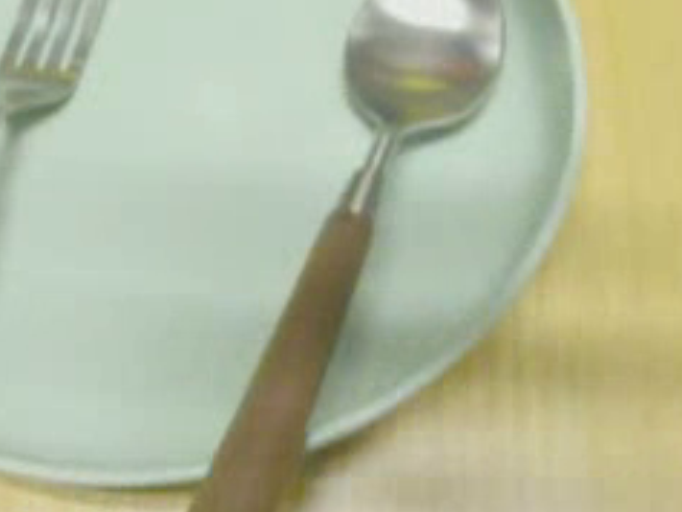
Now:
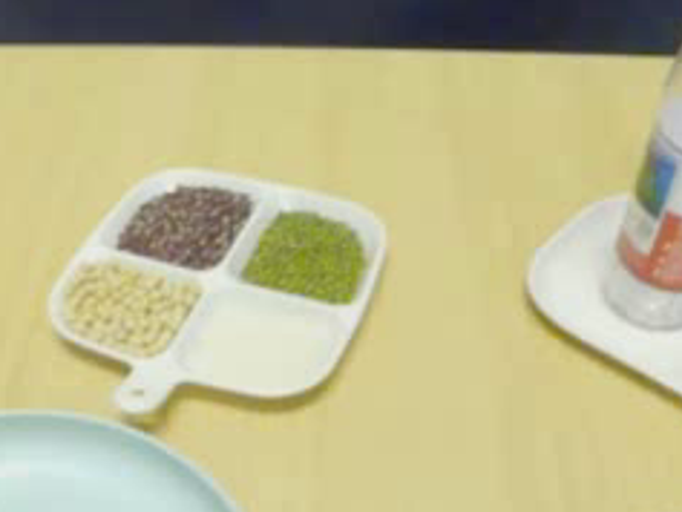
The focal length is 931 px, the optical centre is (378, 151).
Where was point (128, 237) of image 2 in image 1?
out of view
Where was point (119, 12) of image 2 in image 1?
out of view
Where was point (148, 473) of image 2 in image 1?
out of view
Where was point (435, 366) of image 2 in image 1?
out of view
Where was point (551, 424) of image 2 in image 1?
out of view
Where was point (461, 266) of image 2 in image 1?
out of view
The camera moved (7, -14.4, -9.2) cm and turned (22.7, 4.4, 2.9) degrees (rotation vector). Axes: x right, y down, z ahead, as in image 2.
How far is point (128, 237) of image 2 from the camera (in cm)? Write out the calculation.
In image 1: out of view, so can't triangulate
Depth ≈ 50.8 cm
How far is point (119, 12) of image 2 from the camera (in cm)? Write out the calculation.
In image 1: out of view, so can't triangulate
Depth ≈ 80.0 cm
